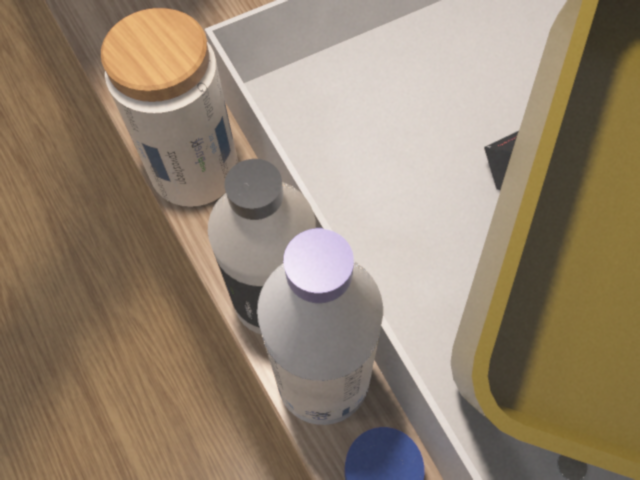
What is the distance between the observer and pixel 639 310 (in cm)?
42.1

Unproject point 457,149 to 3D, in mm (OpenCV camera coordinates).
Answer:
(111, -73, 546)

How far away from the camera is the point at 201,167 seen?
1.575 ft

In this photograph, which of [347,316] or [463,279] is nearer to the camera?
[347,316]

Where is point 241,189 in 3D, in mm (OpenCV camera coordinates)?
(-41, -26, 351)

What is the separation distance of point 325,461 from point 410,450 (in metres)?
0.059

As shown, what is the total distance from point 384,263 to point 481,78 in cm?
19.4

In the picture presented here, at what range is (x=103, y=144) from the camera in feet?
4.338

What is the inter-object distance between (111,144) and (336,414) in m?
1.028

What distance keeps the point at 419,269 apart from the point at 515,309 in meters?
0.092

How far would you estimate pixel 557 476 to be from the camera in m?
0.436

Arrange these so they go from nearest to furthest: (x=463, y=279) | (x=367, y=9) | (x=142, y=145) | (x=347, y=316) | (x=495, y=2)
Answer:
(x=347, y=316)
(x=142, y=145)
(x=463, y=279)
(x=367, y=9)
(x=495, y=2)

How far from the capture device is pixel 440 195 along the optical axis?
52.8cm

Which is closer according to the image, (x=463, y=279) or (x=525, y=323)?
(x=525, y=323)

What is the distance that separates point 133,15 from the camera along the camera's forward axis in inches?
16.68

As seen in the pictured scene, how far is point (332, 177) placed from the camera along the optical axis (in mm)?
536

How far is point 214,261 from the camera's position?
1.670ft
